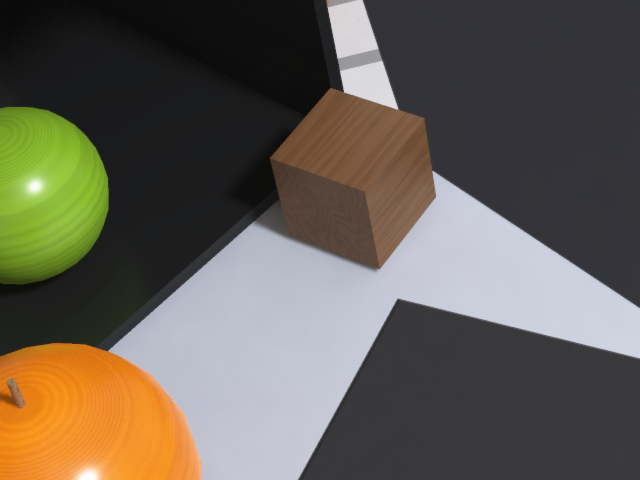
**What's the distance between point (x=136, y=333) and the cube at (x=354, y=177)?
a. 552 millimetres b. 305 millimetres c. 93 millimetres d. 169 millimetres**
c

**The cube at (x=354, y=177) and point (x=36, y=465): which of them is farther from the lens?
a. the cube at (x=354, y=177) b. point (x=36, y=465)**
a

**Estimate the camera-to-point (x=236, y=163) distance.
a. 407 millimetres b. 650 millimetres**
b

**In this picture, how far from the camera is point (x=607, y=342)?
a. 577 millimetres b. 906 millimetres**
a

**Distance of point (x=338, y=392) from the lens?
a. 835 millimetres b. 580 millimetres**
b

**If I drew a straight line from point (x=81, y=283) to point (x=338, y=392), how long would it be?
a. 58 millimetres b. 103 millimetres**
b

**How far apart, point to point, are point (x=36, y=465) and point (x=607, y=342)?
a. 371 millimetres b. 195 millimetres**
b

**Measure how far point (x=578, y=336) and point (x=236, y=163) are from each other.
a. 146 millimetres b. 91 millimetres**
a

